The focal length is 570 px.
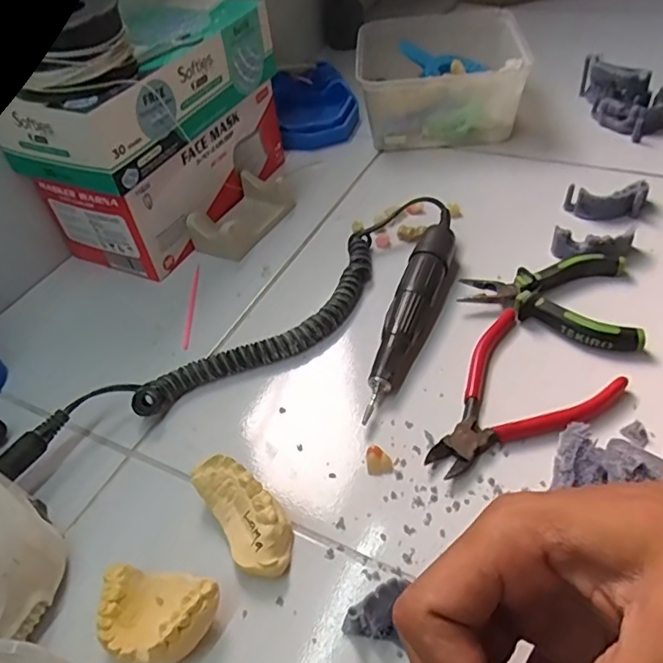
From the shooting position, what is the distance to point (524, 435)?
0.323m

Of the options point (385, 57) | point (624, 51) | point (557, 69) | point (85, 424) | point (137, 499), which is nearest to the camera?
point (137, 499)

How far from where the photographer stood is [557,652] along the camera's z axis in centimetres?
21.9

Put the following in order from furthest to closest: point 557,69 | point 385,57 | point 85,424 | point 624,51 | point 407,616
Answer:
point 557,69 > point 624,51 > point 385,57 > point 85,424 > point 407,616

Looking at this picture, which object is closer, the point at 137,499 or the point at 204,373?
the point at 137,499

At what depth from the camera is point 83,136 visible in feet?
1.188

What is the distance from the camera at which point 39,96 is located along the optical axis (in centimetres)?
36.2

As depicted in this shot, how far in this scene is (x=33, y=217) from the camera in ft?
1.611

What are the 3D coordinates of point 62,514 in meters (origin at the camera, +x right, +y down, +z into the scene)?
(-0.154, 0.104, 0.327)

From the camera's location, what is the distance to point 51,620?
0.284 meters

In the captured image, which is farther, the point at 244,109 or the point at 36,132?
the point at 244,109

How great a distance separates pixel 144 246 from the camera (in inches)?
17.20

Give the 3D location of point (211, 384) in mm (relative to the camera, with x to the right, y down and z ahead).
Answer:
(-80, 35, 379)

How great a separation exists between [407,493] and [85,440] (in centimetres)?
20.4

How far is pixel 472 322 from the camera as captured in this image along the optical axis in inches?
15.64

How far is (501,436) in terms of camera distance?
12.77 inches

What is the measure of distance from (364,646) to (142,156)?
0.330m

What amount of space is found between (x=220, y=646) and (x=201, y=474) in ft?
0.274

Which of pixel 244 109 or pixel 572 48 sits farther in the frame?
pixel 572 48

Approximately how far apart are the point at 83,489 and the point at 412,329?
222mm

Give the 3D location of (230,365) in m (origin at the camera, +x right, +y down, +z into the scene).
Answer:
(-0.067, 0.023, 0.379)

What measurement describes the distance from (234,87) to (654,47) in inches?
25.28

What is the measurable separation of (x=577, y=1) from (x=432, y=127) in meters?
0.391
